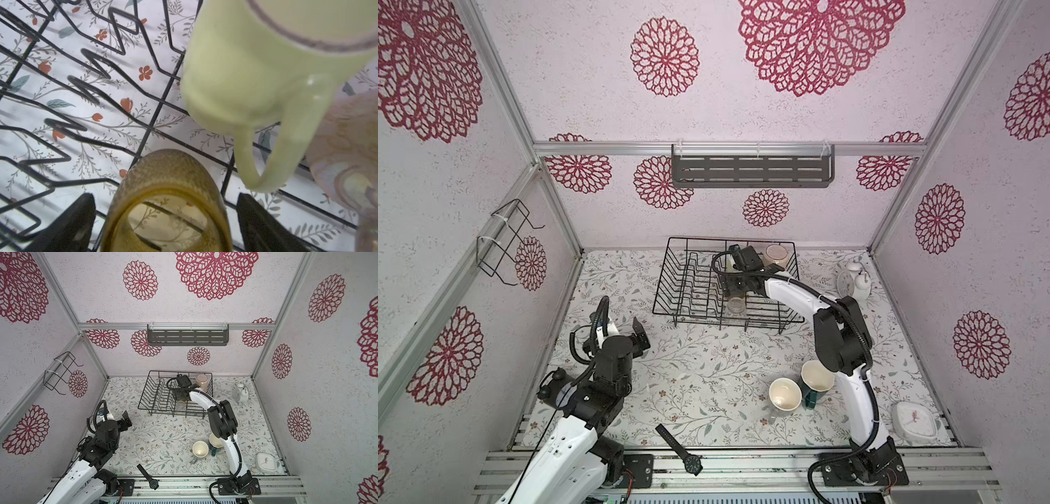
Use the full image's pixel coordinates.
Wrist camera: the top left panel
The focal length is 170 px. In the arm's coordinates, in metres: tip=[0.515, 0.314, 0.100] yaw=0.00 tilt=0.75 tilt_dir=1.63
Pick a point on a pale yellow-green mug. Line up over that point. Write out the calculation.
Pale yellow-green mug: pixel (254, 63)
Going straight down, the gripper lands at: (168, 184)
Gap right in the picture ≈ 0.038 m
Gap up in the picture ≈ 0.055 m
Picture right, in the arm's axes = (cos(yaw), sin(yaw)) = (cos(0.00), sin(0.00)) = (1.000, 0.000)
Picture up, in the arm's axes = (-sin(yaw), cos(yaw)) = (0.000, 1.000)
Move = gap right × picture right + gap up × picture up = 0.038 × (1.000, 0.000) + 0.055 × (0.000, 1.000) = (0.038, 0.055) m
Goal = tip + move = (0.515, 0.314) + (0.038, 0.055) = (0.553, 0.369) m
Distance to move = √(0.038² + 0.055²) = 0.067 m
Lined up to begin with (within 0.02 m)? 0.067 ≥ 0.02, so no
